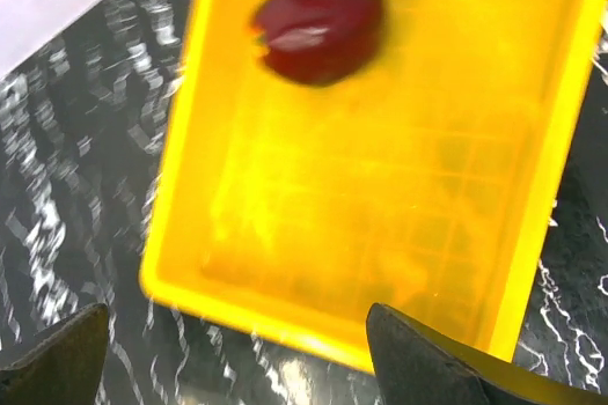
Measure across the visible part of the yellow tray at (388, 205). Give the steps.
True size ≈ 24.5 cm
Edge pixels: (173, 112), (557, 186)
Size in pixels = √((557 - 173)² + (186 - 112)²) = 391 px
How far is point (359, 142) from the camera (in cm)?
33.3
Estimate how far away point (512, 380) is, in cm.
8.4
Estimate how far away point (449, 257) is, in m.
0.30
